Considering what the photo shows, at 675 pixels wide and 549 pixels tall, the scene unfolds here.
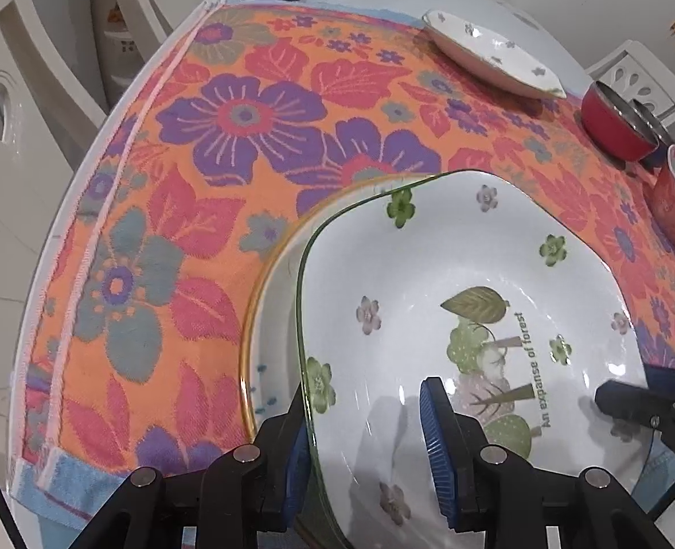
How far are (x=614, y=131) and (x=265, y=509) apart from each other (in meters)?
0.469

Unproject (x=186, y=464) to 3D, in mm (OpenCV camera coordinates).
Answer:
(-60, 71, 113)

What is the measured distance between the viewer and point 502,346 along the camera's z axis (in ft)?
0.501

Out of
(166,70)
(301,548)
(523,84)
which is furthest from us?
(523,84)

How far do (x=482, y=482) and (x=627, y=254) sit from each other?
30.3 centimetres

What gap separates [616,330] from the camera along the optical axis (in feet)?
0.495

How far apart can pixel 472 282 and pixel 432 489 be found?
0.325 ft

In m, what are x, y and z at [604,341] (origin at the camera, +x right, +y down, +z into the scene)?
(0.149, 0.035, 0.153)

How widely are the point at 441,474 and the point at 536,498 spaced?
26 mm

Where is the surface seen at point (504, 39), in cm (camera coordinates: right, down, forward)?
(22.2, -33.4, 37.0)

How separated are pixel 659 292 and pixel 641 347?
0.098m

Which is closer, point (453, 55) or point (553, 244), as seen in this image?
point (553, 244)

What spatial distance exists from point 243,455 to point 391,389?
69mm

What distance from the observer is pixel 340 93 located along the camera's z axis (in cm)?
24.4

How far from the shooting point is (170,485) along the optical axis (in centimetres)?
6.8

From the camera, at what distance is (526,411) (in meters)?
0.138

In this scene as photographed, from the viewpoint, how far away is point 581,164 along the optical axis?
294mm

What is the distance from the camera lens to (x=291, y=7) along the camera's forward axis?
0.325 metres

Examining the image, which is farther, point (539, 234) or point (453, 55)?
point (453, 55)

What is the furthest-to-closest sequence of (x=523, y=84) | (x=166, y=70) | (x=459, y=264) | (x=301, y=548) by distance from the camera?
(x=523, y=84) > (x=166, y=70) > (x=459, y=264) > (x=301, y=548)

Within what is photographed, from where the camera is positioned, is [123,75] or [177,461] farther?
[123,75]

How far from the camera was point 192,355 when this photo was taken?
13.5cm

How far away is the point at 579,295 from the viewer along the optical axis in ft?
0.541
